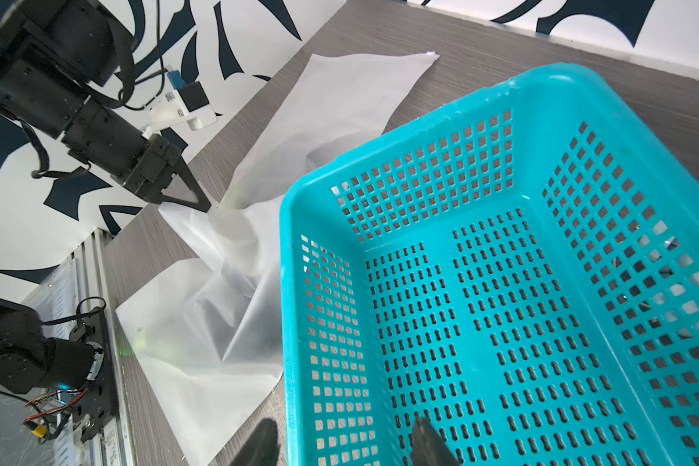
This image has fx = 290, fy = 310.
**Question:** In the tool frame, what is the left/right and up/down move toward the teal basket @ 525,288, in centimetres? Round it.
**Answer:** Move the gripper 16 cm to the right and 5 cm down.

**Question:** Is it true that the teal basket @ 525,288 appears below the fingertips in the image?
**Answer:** No.

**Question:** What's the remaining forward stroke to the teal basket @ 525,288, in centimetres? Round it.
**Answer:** That'd be 17 cm.

